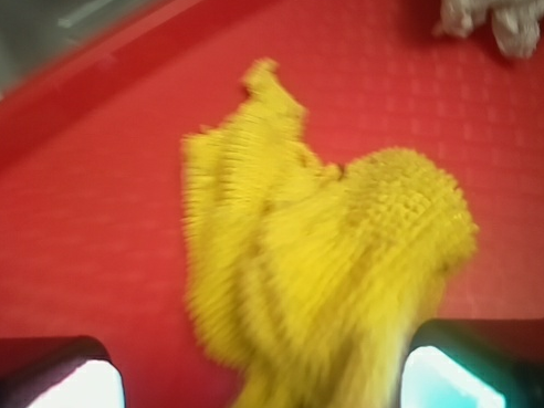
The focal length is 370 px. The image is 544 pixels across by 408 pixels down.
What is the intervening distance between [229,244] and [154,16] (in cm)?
9.3

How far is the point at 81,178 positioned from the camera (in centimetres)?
12.2

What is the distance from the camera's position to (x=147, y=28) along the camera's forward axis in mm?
129

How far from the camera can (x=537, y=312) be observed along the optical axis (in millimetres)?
98

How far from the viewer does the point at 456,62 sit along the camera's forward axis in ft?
0.43

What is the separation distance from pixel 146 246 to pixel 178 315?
24 mm

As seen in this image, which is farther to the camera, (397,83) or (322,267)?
(397,83)

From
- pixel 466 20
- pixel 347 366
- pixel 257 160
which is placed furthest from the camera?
pixel 466 20

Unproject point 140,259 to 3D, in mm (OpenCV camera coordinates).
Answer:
(-40, 17, 109)

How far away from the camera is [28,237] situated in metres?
0.11

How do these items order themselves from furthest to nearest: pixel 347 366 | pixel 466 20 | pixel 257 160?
pixel 466 20, pixel 257 160, pixel 347 366

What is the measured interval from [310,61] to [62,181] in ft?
0.32

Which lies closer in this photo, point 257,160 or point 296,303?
point 296,303

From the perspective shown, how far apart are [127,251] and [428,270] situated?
0.09 meters

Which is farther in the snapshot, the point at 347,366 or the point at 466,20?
the point at 466,20

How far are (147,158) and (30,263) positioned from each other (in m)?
0.05

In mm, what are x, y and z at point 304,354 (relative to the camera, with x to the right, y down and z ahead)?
(6, 28, 67)

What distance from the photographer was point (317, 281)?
6.9cm

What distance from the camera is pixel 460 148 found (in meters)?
0.12

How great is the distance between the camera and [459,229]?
0.221 ft

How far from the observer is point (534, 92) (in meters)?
0.13

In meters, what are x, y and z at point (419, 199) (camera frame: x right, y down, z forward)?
(0.028, -0.001, 0.070)
